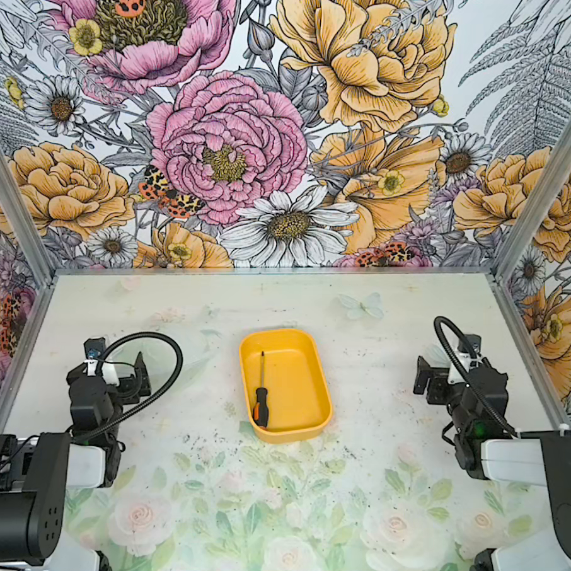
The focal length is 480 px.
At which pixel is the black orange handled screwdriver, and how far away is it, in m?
(261, 416), 0.948 m
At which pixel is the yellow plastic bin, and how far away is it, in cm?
(288, 363), 105.6 cm
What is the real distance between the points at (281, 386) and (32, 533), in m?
0.62
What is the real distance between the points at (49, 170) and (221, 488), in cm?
76.9
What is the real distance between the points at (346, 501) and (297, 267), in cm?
62.8
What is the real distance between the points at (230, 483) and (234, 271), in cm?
58.6
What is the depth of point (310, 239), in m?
1.21
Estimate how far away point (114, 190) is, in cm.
109.2
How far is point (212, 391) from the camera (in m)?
1.01
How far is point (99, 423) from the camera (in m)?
0.73
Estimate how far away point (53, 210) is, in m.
1.13
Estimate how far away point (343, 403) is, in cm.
99.9
